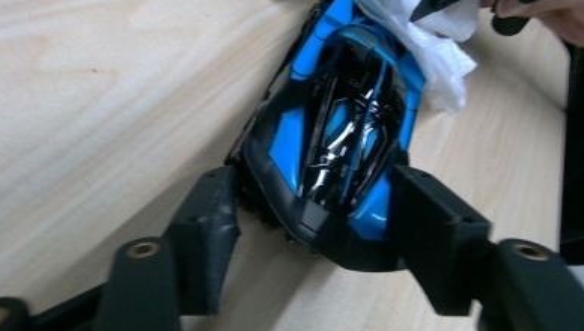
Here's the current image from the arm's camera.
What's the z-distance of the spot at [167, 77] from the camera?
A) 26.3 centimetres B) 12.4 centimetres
B)
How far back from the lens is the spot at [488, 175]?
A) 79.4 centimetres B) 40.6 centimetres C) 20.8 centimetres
C)
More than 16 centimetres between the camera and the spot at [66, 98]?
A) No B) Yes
A)
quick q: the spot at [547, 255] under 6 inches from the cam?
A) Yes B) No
A)
